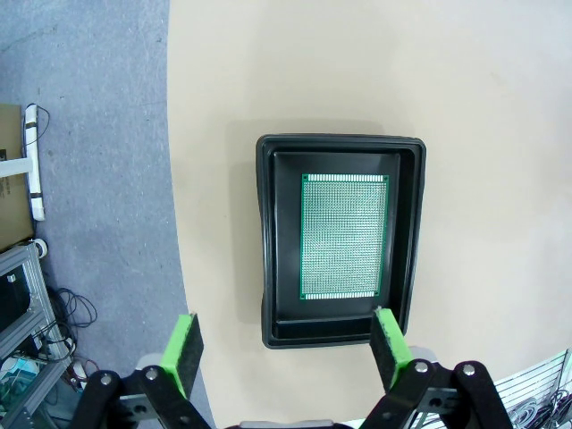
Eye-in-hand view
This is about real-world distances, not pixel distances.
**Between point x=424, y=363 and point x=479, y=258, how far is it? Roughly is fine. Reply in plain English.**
Best guess: 0.28 meters.

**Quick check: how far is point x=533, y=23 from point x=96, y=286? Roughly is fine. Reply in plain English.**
Roughly 1.55 meters.

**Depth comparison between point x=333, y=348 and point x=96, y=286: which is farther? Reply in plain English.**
Point x=96, y=286, I'd say.

